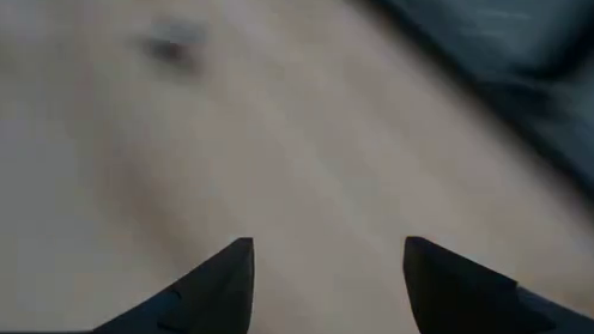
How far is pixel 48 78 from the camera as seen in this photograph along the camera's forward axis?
30.8 centimetres

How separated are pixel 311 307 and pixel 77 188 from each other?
181 mm

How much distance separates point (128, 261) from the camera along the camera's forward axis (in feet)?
0.811

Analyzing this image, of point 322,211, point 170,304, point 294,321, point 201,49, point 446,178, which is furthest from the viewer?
point 201,49

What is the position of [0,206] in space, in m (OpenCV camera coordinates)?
(-0.202, 0.027, 0.257)

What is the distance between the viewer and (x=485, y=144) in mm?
312

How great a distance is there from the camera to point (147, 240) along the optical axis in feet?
0.836

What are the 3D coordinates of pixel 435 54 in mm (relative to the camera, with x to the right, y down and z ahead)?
(120, -97, 344)

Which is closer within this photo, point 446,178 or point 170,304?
point 170,304

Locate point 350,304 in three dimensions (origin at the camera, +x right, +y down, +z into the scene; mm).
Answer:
(34, 88, 247)

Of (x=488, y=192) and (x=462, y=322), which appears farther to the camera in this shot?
(x=488, y=192)

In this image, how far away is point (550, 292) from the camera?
26.1 cm

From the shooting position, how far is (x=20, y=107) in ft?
0.965

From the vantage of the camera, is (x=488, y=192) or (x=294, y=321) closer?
(x=294, y=321)

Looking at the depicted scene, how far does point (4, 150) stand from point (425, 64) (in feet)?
1.119

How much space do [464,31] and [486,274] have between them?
1.200 ft

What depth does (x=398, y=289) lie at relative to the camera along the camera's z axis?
25.4cm

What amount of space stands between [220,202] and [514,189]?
0.219 metres

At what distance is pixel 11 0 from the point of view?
343 millimetres

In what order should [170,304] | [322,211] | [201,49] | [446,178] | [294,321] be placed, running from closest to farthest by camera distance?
[170,304] < [294,321] < [322,211] < [446,178] < [201,49]

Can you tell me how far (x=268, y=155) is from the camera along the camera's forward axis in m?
0.292

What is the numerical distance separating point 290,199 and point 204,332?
0.699ft

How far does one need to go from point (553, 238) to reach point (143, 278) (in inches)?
11.25
